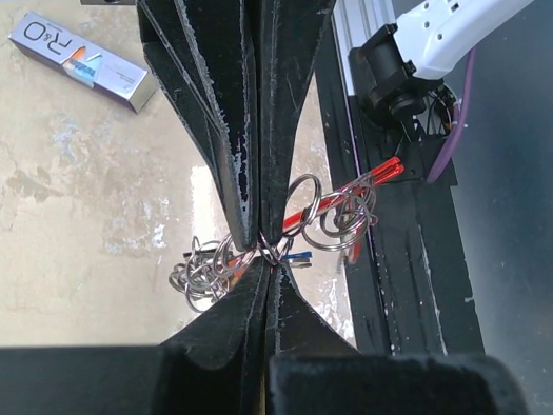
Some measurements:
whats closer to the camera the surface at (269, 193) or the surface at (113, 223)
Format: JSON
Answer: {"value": "surface at (269, 193)"}
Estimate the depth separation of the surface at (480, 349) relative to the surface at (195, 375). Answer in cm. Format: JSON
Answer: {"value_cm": 44.1}
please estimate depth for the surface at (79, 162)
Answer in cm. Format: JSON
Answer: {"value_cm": 54.2}
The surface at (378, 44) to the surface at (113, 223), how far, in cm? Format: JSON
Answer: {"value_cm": 38.1}
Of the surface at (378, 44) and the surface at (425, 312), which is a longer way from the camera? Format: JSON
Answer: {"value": "surface at (425, 312)"}
